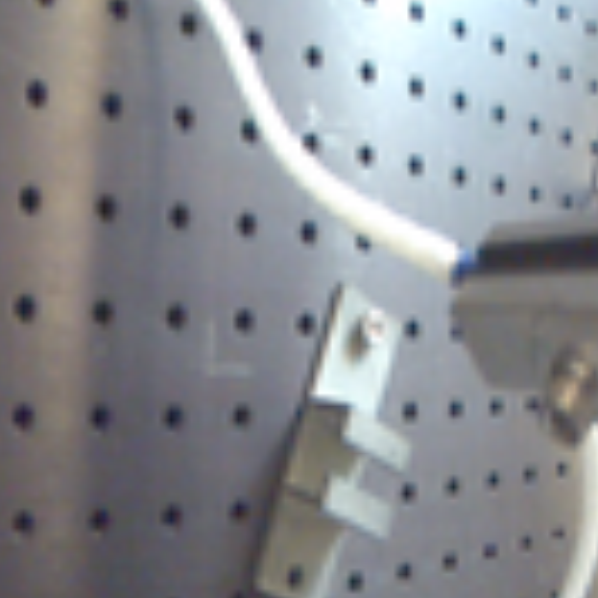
distance from camera to the surface at (507, 561) (mm) = 309
front-most of the surface at (3, 157), the surface at (211, 507) = surface at (3, 157)
camera range to the surface at (117, 50) (mm) = 219
larger camera distance the surface at (413, 547) or the surface at (379, 446) = surface at (413, 547)
the surface at (379, 446) distance from the surface at (507, 561) (mm) = 114
